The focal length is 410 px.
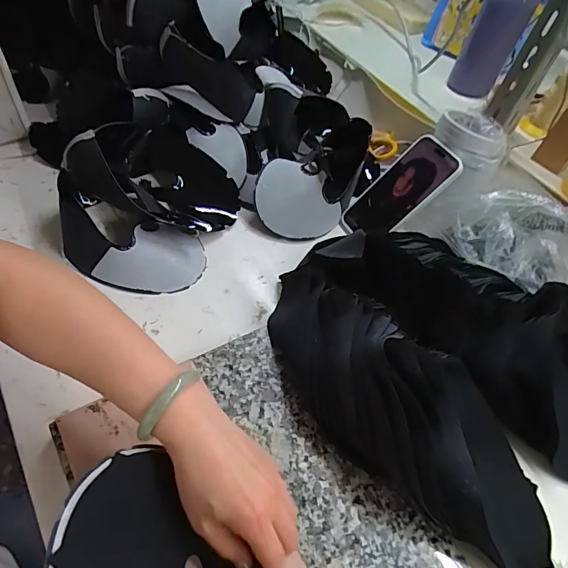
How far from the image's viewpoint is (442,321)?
19.38 inches

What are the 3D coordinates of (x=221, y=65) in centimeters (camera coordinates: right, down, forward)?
(-9.4, -31.0, 60.8)

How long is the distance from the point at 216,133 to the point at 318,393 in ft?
1.400

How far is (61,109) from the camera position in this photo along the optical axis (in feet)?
2.455

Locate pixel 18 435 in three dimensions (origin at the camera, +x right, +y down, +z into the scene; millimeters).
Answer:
(-273, 156, 386)

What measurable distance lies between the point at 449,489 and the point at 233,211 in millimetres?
443

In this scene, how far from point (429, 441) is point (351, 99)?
760mm

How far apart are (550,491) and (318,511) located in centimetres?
25.5

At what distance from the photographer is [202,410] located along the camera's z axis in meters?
0.302

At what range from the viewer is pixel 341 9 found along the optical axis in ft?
3.222

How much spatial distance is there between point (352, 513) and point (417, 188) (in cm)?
43.3

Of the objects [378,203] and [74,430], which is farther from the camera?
[378,203]

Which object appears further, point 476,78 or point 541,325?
point 476,78

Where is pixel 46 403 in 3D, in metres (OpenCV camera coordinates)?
(-0.254, 0.127, 0.405)

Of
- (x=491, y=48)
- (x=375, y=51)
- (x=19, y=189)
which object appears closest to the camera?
(x=19, y=189)

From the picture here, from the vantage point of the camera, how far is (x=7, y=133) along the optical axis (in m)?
0.633

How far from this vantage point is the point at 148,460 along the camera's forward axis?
0.999 feet

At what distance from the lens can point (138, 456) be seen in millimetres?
299

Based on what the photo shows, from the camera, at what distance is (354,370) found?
15.28 inches

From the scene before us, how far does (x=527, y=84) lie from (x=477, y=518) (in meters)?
0.545

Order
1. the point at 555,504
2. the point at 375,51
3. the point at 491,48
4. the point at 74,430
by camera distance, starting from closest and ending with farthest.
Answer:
the point at 74,430, the point at 555,504, the point at 491,48, the point at 375,51

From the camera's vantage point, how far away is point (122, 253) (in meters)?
0.517

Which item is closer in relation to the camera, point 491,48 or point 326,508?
point 326,508
